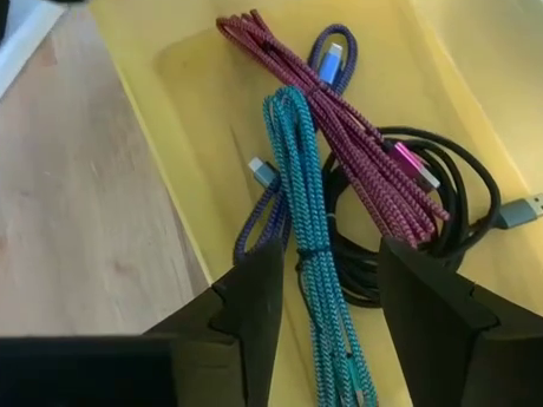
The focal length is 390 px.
* **required lateral move for the translucent yellow bin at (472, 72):** Right.
